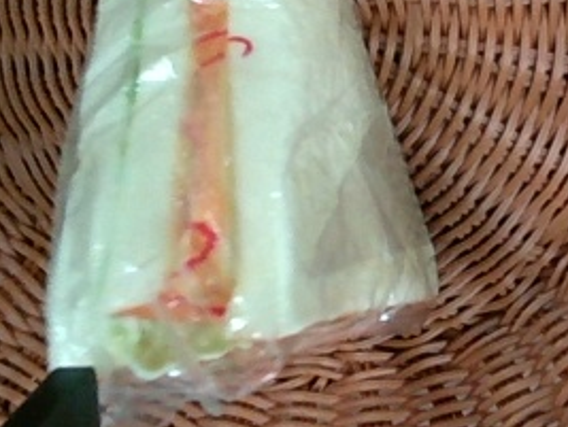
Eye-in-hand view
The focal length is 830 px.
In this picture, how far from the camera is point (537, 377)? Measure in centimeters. around 23.1 cm
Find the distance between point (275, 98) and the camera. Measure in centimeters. around 15.9 cm
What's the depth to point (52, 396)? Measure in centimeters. around 14.5 cm
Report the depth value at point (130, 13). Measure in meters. around 0.184 m
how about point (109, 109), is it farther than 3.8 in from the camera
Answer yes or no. yes
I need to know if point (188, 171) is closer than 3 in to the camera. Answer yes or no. no
